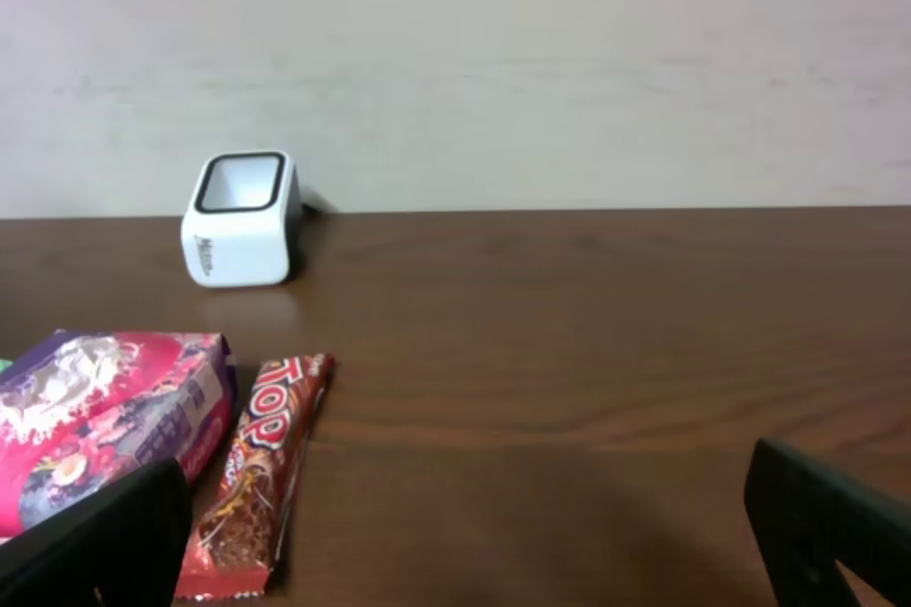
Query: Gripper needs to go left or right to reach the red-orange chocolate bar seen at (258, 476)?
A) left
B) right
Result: A) left
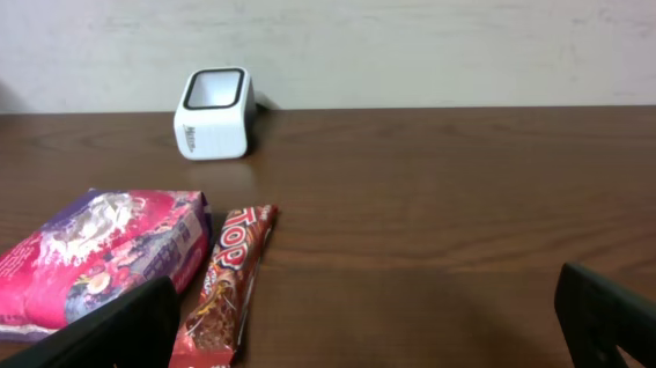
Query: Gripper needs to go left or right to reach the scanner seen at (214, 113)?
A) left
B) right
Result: A) left
